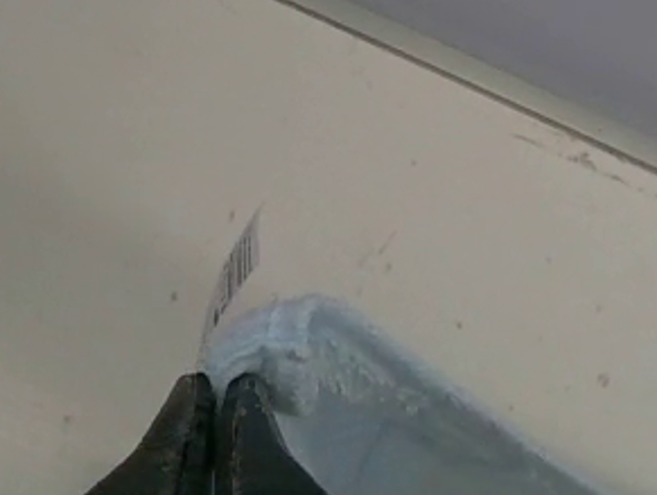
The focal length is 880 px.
Prompt: the surface at (x=204, y=82) further from lens than the surface at (x=50, y=450)
Response: yes

Prompt: Kindly provide the distance between the surface at (x=407, y=190) and the surface at (x=439, y=270). Give it in inches.
Response: 2.2

Prompt: is the camera less than 9 in away from the surface at (x=73, y=37)
Response: no

Prompt: Does the surface at (x=574, y=136) lie beyond 40 in of the camera?
Response: no

Prompt: Give me the depth of the surface at (x=407, y=190). Give it in inches.
Response: 22.4

